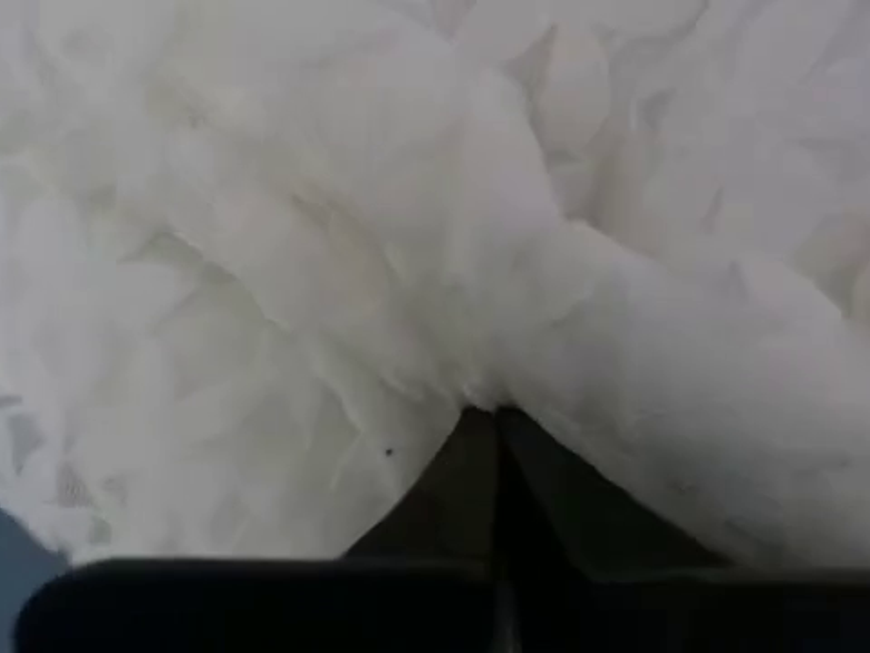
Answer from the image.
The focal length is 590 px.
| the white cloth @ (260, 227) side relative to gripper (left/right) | Left. |
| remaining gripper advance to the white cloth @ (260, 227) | 2.0cm. |
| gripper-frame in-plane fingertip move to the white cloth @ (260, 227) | Left: 4.6cm, then up: 3.4cm. |
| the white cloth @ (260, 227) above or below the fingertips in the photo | Above. |
